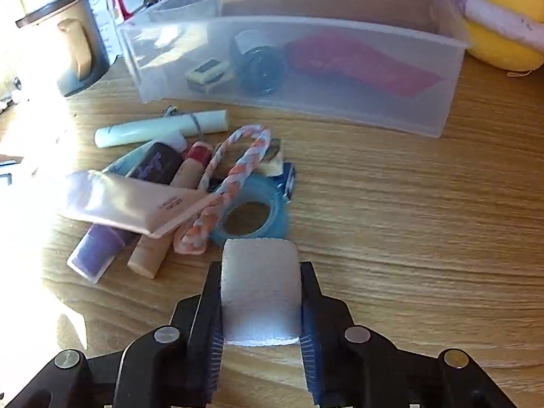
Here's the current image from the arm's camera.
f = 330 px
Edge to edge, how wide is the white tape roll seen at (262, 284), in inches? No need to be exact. 1 inch
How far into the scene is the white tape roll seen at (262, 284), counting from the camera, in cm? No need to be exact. 10 centimeters
